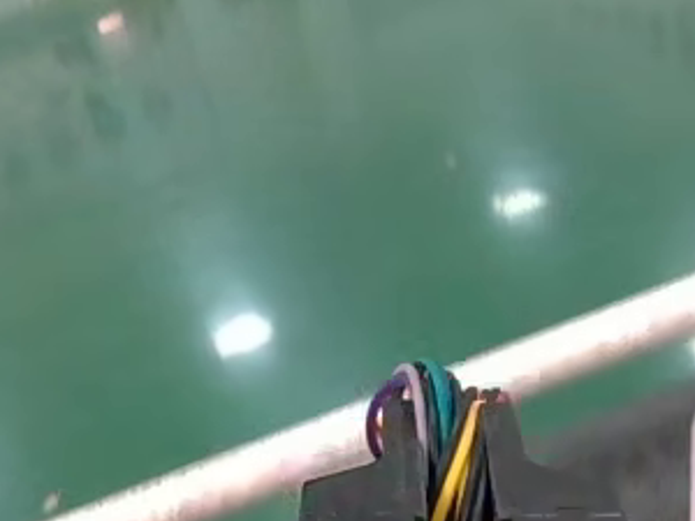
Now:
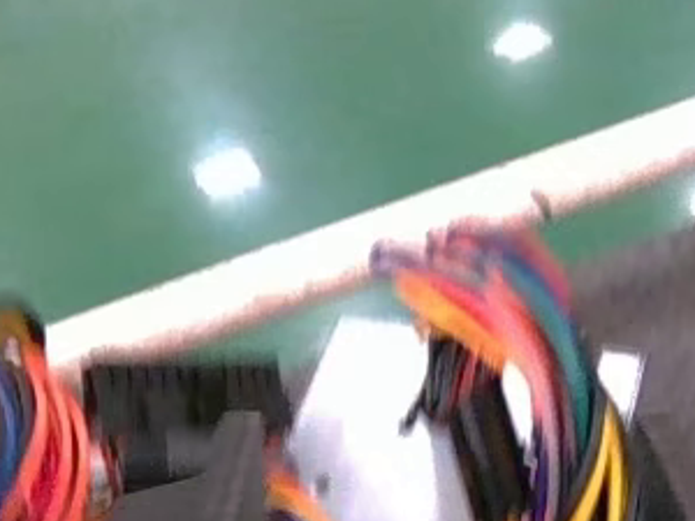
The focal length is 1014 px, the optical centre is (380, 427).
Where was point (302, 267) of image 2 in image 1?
[221, 479]
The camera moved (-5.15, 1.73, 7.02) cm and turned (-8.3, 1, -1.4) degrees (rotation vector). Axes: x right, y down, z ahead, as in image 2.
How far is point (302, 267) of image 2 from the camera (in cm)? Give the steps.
Same point in image 1: (221, 479)
Lens distortion: small
Without the rotation = (221, 479) rotated by (8.3, -1, 1.4) degrees = (203, 328)
Disparity in x = 203 − 302 = -99 px
Pixels from centre = 203 − 380 = -177 px
Depth = (focal length × move right − pixels from centre × move ahead) ÷ disparity = (1014 × (-5.15) − (-177) × 7.02) ÷ (-99) = (-5222.1 − (-1242.54)) ÷ (-99) = -3979.56 ÷ (-99) = 40.2 cm
